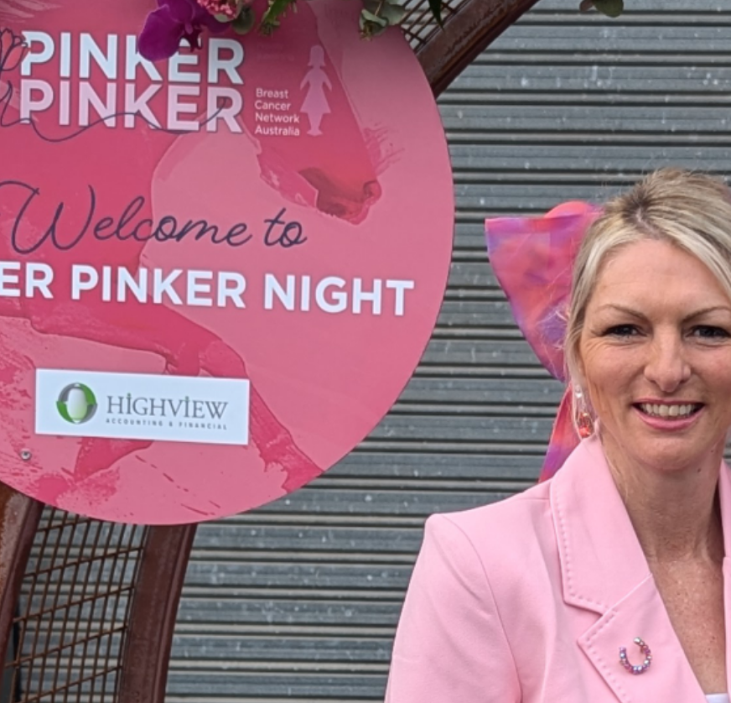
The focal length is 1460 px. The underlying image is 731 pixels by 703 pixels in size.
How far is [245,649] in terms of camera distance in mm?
4743

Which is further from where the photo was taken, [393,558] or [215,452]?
[393,558]

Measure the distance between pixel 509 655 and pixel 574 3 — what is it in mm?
3261

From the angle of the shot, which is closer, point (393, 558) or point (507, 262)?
point (507, 262)

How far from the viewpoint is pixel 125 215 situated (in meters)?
1.95

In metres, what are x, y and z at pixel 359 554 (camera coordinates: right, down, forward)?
(-0.02, 0.66, 4.72)

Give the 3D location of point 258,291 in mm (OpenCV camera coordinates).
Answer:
(-143, -80, 1959)

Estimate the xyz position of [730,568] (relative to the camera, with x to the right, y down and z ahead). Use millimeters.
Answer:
(470, 279, 1880)

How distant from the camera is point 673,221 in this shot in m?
1.81

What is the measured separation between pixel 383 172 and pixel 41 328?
0.50 metres

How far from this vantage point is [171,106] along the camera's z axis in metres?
1.95

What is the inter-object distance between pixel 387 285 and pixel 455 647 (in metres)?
0.51

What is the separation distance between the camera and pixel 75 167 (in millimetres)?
1951

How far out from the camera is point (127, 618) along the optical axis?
7.61 ft

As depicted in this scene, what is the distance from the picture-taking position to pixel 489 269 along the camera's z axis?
15.1 ft

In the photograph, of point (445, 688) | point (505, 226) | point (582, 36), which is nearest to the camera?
point (445, 688)

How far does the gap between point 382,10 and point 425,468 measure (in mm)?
2933

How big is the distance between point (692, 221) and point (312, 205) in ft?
1.63

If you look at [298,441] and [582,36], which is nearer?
[298,441]

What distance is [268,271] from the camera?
1958 millimetres

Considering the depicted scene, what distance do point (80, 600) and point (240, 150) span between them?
760 mm

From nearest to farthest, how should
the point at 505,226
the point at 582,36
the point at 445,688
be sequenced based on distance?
the point at 445,688 < the point at 505,226 < the point at 582,36

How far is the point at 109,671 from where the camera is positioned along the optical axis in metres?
2.31
